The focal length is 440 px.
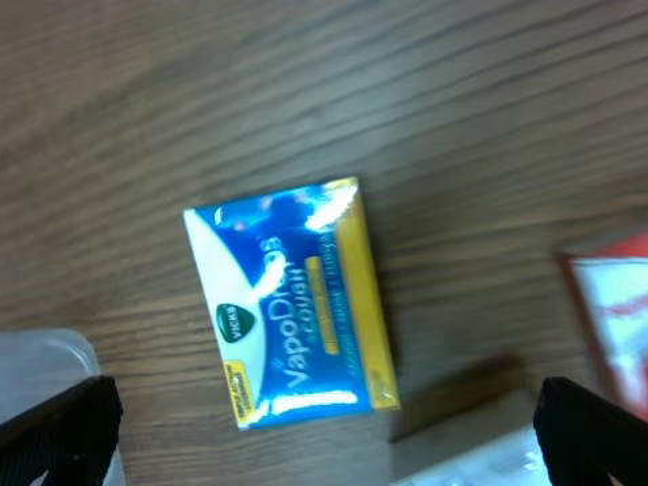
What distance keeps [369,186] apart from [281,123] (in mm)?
54

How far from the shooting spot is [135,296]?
0.797 ft

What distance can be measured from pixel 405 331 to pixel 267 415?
3.20 inches

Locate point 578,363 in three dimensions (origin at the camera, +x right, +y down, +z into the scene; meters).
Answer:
(0.130, 0.062, 0.223)

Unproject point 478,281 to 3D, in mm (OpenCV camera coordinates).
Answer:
(78, 19, 220)

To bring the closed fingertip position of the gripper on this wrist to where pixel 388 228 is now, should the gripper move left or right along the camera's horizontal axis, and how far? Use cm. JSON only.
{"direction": "right", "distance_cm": 3.3}

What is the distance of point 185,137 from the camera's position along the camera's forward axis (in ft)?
0.73

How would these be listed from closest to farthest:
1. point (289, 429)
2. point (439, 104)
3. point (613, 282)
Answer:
1. point (613, 282)
2. point (439, 104)
3. point (289, 429)

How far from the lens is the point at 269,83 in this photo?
0.702 ft

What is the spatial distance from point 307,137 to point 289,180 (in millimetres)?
23

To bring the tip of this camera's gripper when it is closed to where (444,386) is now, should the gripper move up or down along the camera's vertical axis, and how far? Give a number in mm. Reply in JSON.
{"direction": "down", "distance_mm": 42}

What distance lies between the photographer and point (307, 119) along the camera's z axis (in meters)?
0.21

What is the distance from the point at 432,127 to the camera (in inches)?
8.25

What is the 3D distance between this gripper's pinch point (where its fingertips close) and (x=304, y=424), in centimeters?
16.5

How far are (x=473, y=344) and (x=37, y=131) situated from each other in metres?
0.26

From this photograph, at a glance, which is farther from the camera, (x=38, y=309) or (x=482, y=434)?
(x=38, y=309)

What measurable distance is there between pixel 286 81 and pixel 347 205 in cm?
7.1

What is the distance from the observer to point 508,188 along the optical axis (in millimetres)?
211

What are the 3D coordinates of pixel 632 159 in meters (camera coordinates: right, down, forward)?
(0.143, -0.039, 0.202)

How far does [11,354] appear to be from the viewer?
259 mm

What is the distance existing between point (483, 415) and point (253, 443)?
129mm

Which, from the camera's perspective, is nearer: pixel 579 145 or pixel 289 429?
pixel 579 145

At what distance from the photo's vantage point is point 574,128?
20.3 cm

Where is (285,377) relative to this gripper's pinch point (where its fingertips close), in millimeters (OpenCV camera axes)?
(-18, 30, 115)

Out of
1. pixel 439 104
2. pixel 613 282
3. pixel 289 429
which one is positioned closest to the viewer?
pixel 613 282

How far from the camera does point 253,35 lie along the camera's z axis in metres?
0.21

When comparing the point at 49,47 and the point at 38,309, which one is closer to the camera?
the point at 49,47
